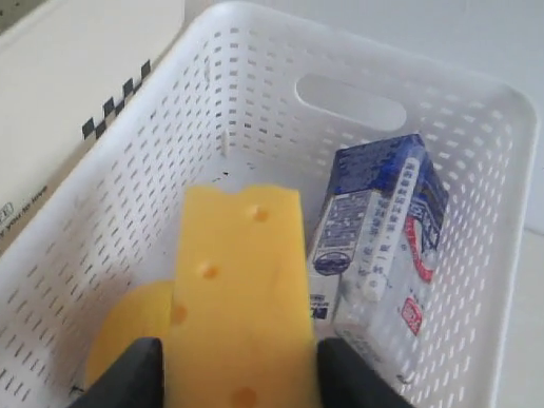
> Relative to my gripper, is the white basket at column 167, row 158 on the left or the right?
Left.
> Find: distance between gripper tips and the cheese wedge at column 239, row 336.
Approximately 15 mm.
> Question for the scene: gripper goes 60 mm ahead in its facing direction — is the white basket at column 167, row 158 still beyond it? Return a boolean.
True
